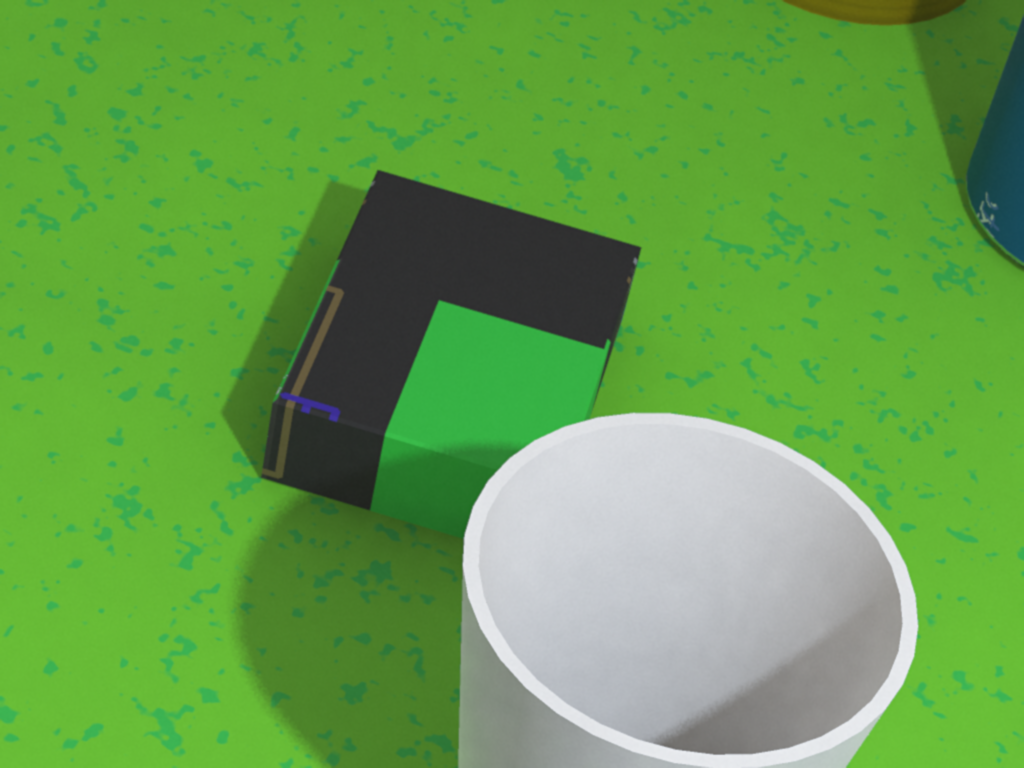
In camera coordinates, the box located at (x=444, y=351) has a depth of 27.0 in.
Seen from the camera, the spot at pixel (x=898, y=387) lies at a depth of 29.3 in.
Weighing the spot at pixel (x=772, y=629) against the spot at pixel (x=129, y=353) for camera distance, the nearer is the spot at pixel (x=772, y=629).
